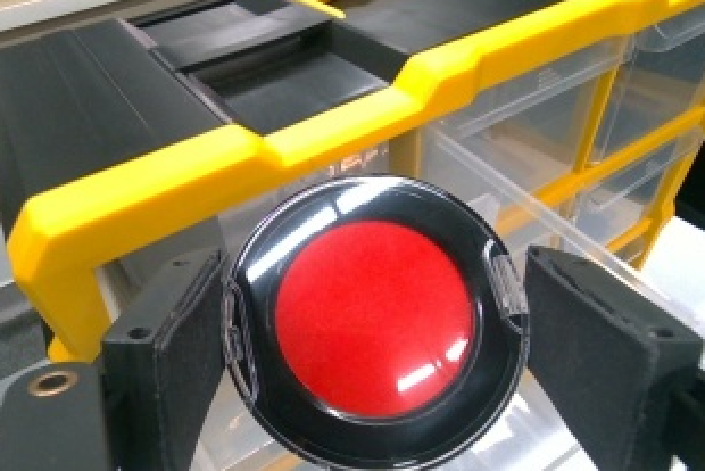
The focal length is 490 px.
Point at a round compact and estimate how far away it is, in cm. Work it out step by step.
Pixel: (376, 317)
Opposite edges: (224, 325), (526, 325)
Size in pixels = 526 - 224 = 302 px
Actual size ≈ 5.1 cm
Distance = focal length × actual size / size in pixels = 490 × 5.1 / 302 = 8.3 cm
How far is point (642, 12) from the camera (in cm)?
20.4
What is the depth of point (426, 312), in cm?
8.3
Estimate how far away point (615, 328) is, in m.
0.07
